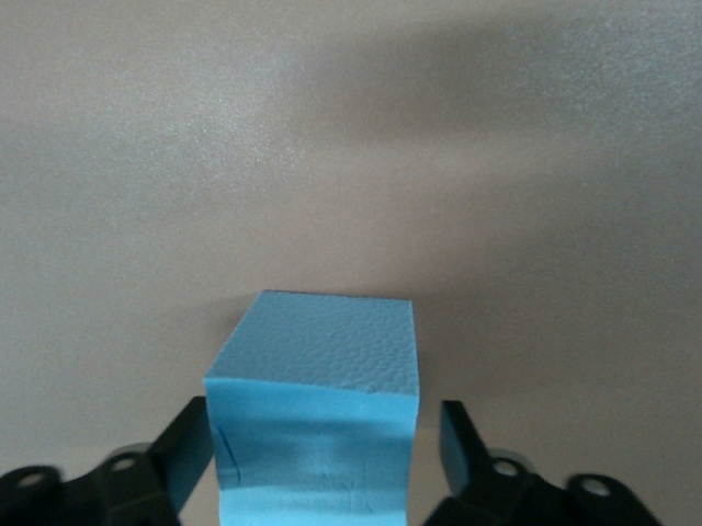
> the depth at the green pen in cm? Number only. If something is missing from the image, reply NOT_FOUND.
NOT_FOUND
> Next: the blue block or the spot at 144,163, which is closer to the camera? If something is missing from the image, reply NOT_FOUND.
blue block
